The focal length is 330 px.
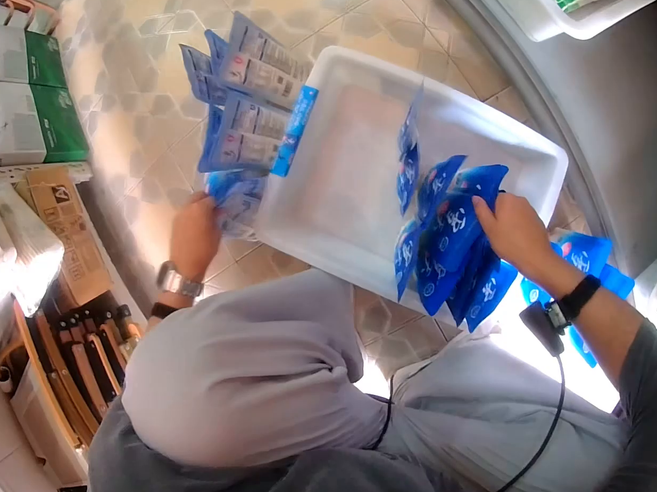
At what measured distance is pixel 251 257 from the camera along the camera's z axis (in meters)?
0.677

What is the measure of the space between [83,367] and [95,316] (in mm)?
135

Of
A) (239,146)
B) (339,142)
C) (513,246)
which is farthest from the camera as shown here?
(339,142)

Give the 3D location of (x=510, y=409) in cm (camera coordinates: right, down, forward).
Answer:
(22.9, 20.8, 32.9)

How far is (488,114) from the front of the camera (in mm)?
428

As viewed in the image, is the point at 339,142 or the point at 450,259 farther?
the point at 339,142

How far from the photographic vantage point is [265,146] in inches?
20.33

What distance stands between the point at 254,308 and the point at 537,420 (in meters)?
0.332

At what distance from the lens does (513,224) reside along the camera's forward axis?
1.093ft

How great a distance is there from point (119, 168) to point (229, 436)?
75.6cm

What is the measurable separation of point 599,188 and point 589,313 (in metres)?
0.248

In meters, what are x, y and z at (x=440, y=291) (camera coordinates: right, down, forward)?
(0.156, 0.064, 0.435)

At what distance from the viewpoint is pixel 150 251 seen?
736mm

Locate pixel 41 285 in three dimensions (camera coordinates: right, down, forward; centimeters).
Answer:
(-49.1, 7.8, 39.9)

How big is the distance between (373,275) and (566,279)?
0.991 ft

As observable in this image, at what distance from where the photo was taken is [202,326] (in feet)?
0.749

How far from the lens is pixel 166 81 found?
614 millimetres

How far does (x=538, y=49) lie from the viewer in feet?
1.137

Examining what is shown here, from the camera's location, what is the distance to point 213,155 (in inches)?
17.54

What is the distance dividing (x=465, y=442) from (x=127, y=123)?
915mm

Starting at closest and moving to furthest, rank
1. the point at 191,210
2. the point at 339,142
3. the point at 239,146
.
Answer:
the point at 191,210, the point at 239,146, the point at 339,142

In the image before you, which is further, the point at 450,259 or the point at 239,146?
the point at 239,146

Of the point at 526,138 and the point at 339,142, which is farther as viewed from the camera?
the point at 339,142
